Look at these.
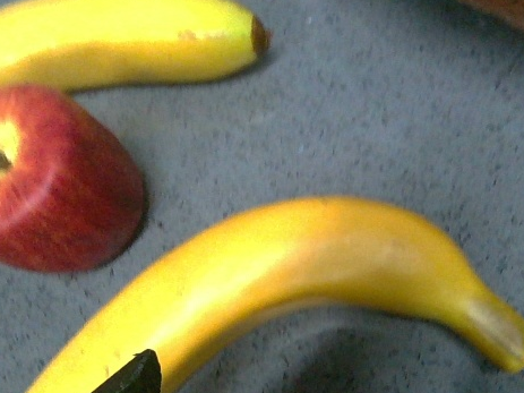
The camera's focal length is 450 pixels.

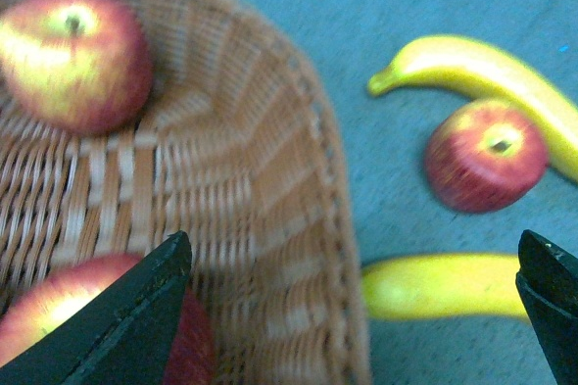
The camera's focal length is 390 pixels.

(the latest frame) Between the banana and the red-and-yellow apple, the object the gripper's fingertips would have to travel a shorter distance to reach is the banana.
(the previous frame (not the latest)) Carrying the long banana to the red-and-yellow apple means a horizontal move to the left in the frame.
